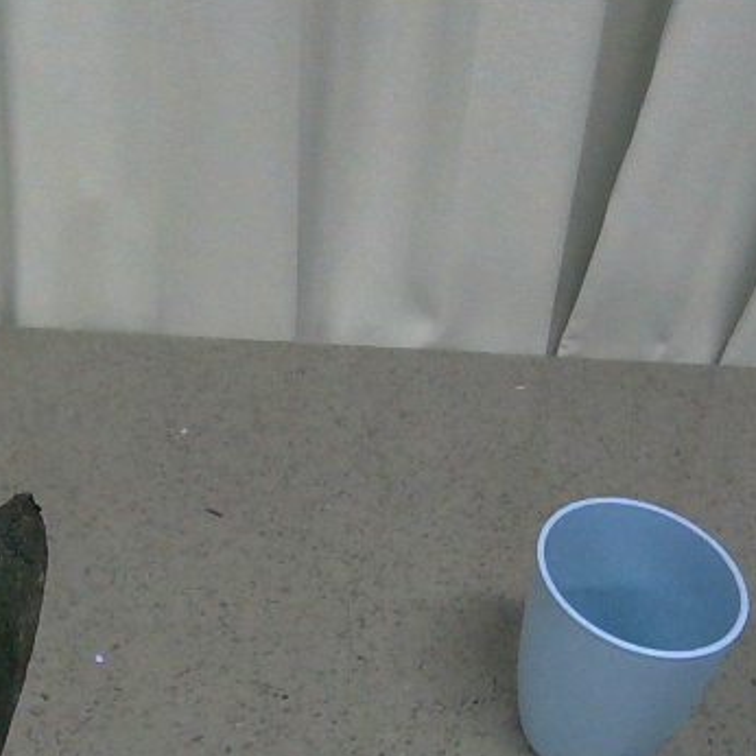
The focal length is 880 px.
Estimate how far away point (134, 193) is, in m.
0.577
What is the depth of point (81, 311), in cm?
63.1
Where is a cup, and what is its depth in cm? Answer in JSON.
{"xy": [636, 610], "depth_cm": 37.9}
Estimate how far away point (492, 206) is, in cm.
57.6
